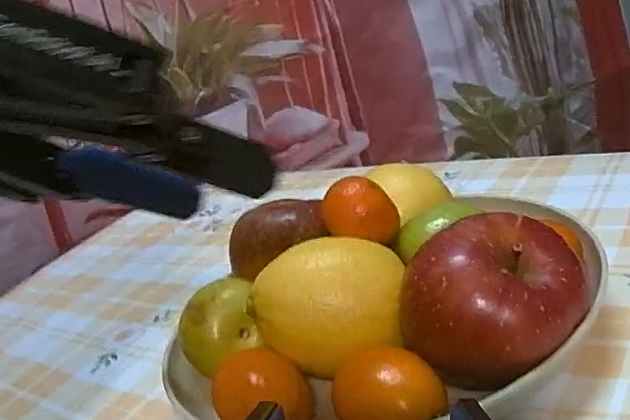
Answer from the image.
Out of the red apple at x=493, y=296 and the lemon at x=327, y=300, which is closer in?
red apple
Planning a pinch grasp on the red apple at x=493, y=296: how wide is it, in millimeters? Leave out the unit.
64
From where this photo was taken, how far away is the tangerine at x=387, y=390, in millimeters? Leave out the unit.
198
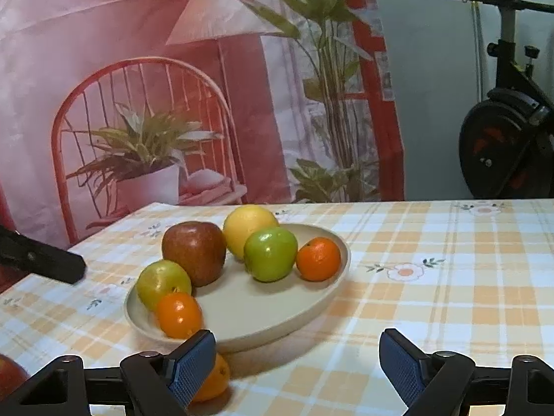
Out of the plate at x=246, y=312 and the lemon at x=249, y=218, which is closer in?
plate
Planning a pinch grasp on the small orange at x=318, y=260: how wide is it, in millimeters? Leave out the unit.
37
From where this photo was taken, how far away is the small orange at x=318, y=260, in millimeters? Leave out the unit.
300
